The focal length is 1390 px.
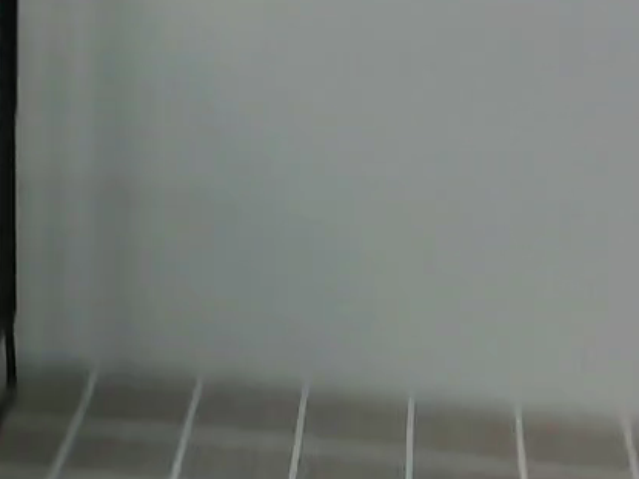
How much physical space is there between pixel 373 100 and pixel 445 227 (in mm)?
66

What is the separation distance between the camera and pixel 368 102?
1.919 feet

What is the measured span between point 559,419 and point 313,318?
4.74 inches

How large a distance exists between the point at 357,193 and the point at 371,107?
40 millimetres

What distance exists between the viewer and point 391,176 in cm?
60.0

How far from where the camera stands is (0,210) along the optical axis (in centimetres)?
58.4

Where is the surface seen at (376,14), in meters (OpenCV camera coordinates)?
(0.023, -0.091, 0.569)

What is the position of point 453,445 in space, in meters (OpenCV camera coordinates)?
(0.058, 0.090, 0.606)

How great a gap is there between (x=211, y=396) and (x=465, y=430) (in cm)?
11.5

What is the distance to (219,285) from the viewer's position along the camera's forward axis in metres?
0.630

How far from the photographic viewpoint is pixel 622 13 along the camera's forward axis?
22.05 inches

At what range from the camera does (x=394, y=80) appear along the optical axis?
0.580m

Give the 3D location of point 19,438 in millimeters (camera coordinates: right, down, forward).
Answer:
(-127, 84, 587)

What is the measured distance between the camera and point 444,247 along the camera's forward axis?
0.612 m

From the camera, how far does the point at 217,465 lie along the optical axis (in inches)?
22.74

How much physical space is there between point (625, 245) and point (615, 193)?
0.084 ft

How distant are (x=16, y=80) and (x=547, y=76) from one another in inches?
8.64

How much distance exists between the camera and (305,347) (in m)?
0.641
